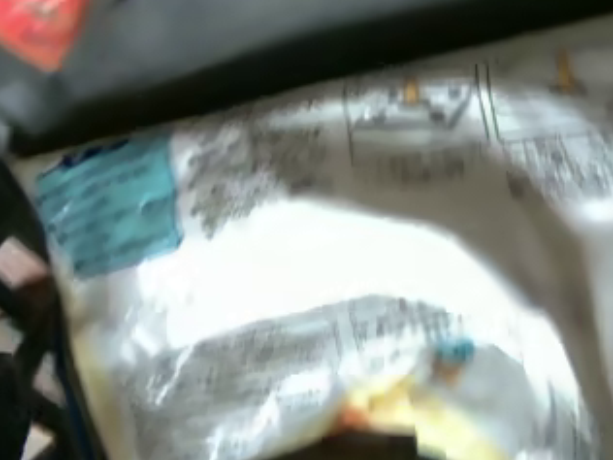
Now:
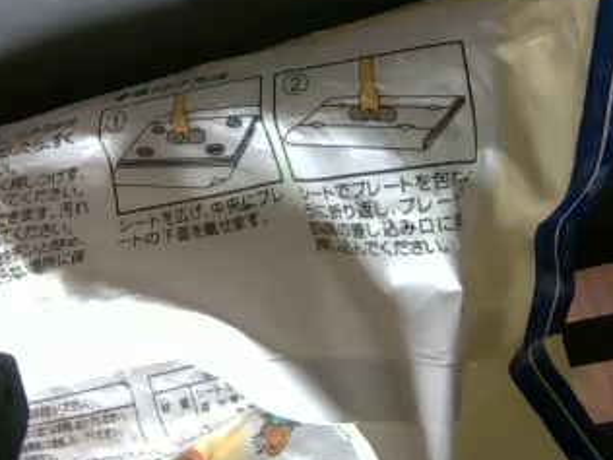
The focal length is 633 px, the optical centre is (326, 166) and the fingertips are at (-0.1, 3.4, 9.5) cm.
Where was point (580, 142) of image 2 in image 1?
out of view
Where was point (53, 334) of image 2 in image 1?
[293, 254]
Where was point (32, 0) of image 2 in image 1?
[292, 8]
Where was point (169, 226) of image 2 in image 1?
[394, 172]
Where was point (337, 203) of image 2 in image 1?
[534, 158]
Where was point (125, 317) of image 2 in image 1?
[359, 232]
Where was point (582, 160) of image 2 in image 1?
out of view
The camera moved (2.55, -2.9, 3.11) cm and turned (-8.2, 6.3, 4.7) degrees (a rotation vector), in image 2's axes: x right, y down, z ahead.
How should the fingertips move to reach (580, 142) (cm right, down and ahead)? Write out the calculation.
In image 1: out of view, so can't triangulate
Depth ≈ 10.7 cm
Right of the camera = (x - centre x) · depth / focal length = (580 - 326) · 10.7 / 633 = 4.3 cm
Down from the camera = (y - centre y) · depth / focal length = (142 - 166) · 10.7 / 633 = -0.4 cm
From the fingertips = (right, down, depth) - fingertips = (4.3, -0.4, 10.7) - (-0.1, 3.4, 9.5) = (4.4, -3.8, 1.2) cm
Would closing now pinch that exact spot? no
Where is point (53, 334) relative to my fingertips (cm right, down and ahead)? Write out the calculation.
In image 1: (293, 254)
Lens distortion: small
Without the rotation = (293, 254) rotated by (8.2, -6.3, -4.7) degrees = (227, 169)
Disparity in x = 227 - 53 = 174 px
Pixels from centre = 227 - 326 = -99 px
Depth = (focal length · move right - pixels from centre · move ahead) / disparity = (633 · 2.55 - (-99) · 3.11) / 174 = (1614.15 - (-307.89)) / 174 = 1922.04 / 174 = 11.0 cm
Right of the camera = (x - centre x) · depth / focal length = (53 - 326) · 11.0 / 633 = -4.7 cm
Down from the camera = (y - centre y) · depth / focal length = (334 - 166) · 11.0 / 633 = 2.9 cm
From the fingertips = (right, down, depth) - fingertips = (-4.7, 2.9, 11.0) - (-0.1, 3.4, 9.5) = (-4.6, -0.5, 1.5) cm
Would closing now pinch that exact spot? maybe
